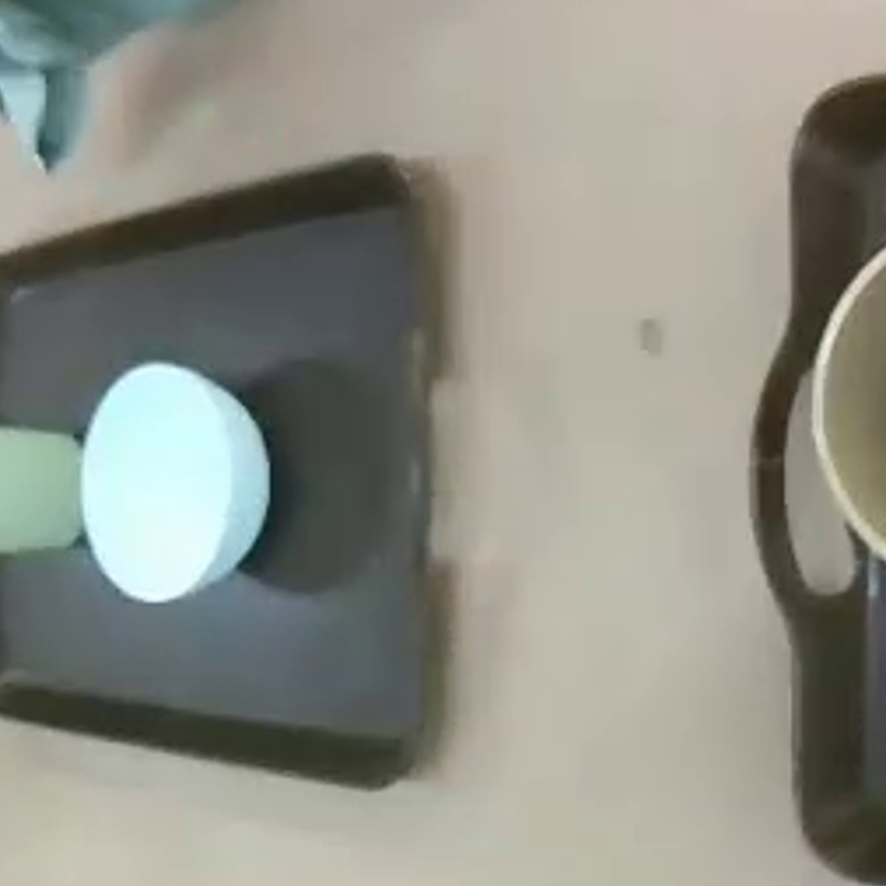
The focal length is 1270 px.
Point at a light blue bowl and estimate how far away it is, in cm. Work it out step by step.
Pixel: (169, 453)
Edges: (175, 365), (175, 600)
Apparent size = 600 - 365 = 235 px
Actual size ~ 11.1 cm
Depth = focal length * actual size / apparent size = 1270 * 11.1 / 235 = 60.0 cm
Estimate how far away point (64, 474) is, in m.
0.681
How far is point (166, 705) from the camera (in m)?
0.672
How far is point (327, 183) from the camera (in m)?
0.564
